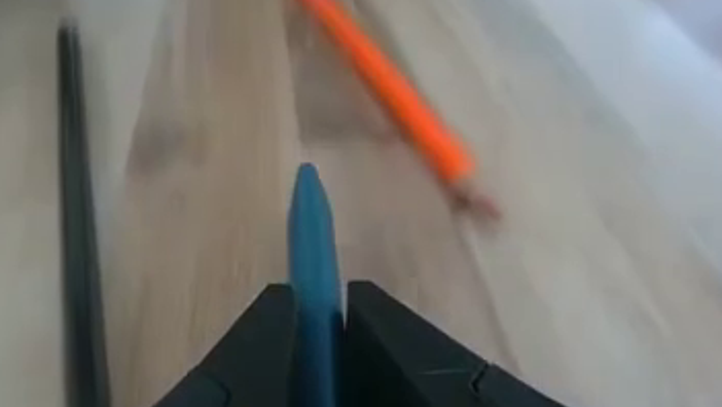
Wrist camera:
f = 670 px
The bluish pen near [311, 262] appears at a camera distance of 0.11 m.
Weighing the surface at [620, 403] against the surface at [136, 15] for camera distance, the nearer is the surface at [620, 403].
The surface at [358, 249] lies at a distance from the surface at [177, 247] of about 0.03 m.
Looking through the camera, the surface at [478, 210] is about 0.13 m away.
Taking depth into account, the bluish pen near [311, 262] and the surface at [478, 210] are 0.04 m apart.
The depth of the surface at [177, 247] is 0.11 m.
The surface at [192, 200] has a depth from the camera of 0.12 m.
